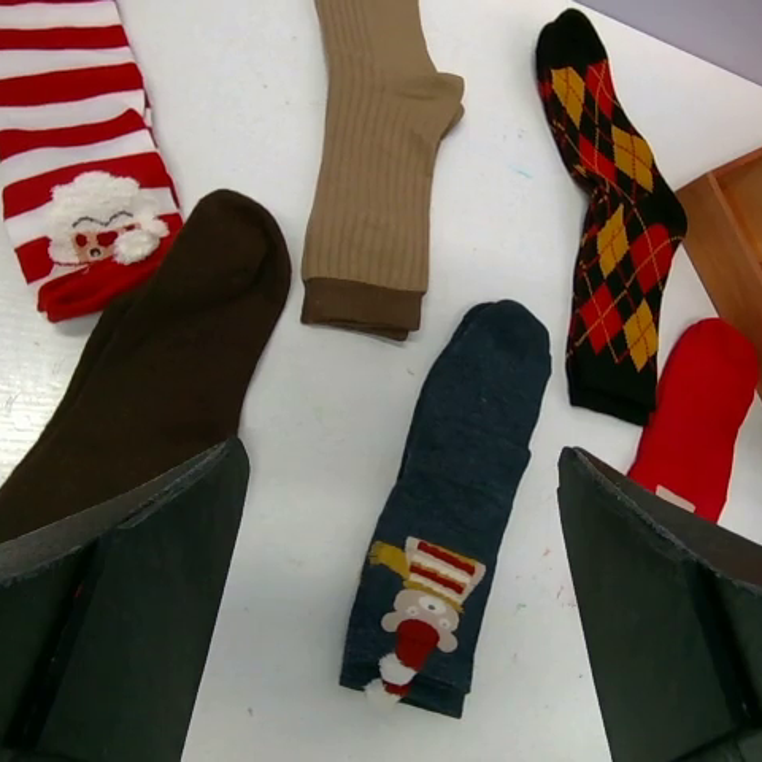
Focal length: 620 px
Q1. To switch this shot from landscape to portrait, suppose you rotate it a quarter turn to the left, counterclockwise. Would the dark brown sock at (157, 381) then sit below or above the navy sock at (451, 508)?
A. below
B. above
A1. A.

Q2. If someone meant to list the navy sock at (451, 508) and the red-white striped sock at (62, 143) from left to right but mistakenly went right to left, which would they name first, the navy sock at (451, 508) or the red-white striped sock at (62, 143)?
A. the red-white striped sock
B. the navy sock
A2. B.

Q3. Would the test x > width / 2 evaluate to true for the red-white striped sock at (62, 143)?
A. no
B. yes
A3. A.

